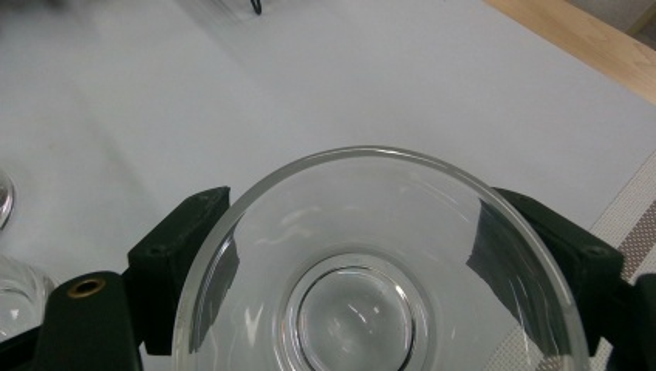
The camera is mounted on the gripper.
1. How far is pixel x=608, y=167 from where the picture was taken?
Options: 0.91 meters | 0.09 meters | 0.19 meters | 0.42 meters
0.19 meters
2. What's the range from the camera to pixel x=112, y=149?
Options: 0.19 meters | 0.10 meters
0.19 meters
3. Say which is nearer to the lens: pixel x=129, y=121 or pixel x=601, y=291.
Options: pixel x=601, y=291 | pixel x=129, y=121
pixel x=601, y=291
4. What's the distance from my viewpoint to pixel x=140, y=194?
Options: 0.18 meters | 0.54 meters | 0.31 meters | 0.10 meters
0.18 meters
5. Can you estimate how far pixel x=601, y=291 is from pixel x=608, y=167?
Options: 0.11 meters | 0.17 meters | 0.27 meters
0.17 meters
